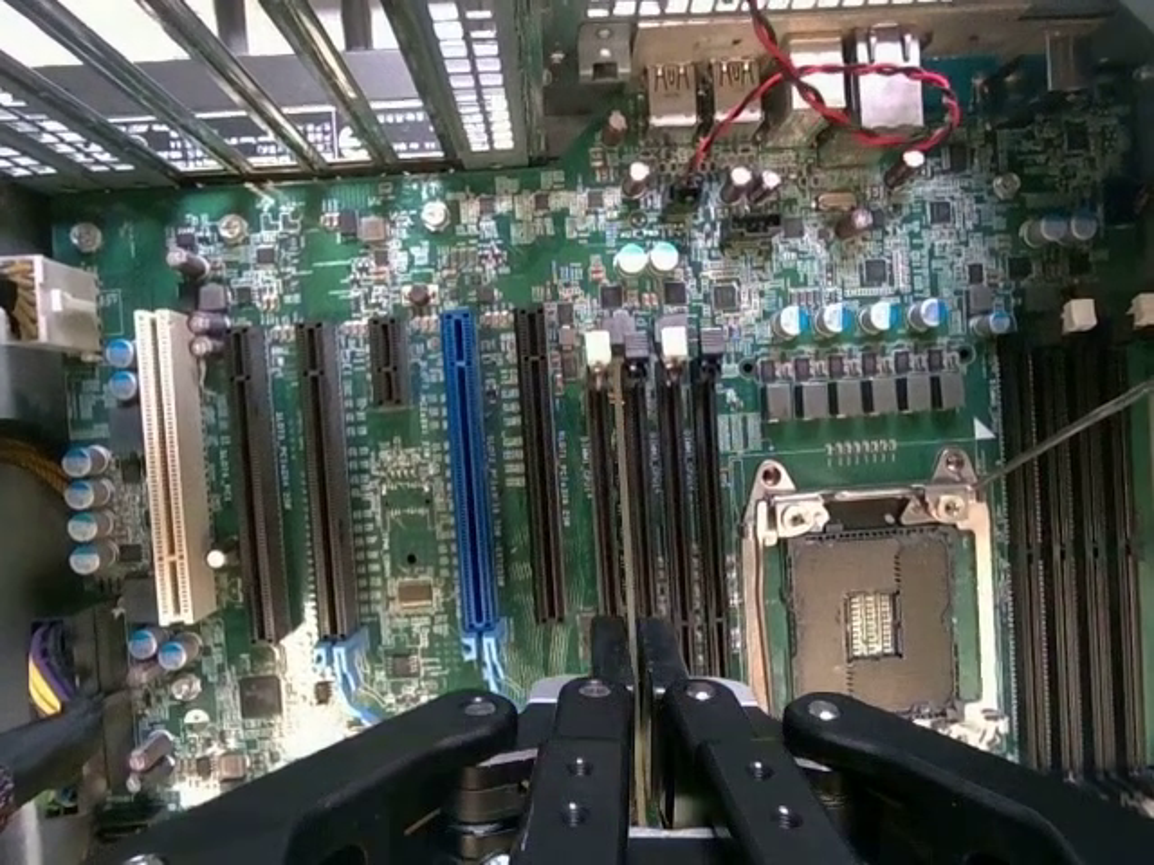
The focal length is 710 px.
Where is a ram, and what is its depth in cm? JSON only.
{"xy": [626, 527], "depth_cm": 20.9}
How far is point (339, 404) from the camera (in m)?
0.207
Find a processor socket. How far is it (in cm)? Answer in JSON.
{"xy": [877, 611], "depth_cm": 21.4}
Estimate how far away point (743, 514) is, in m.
0.213
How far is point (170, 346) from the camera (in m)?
0.192
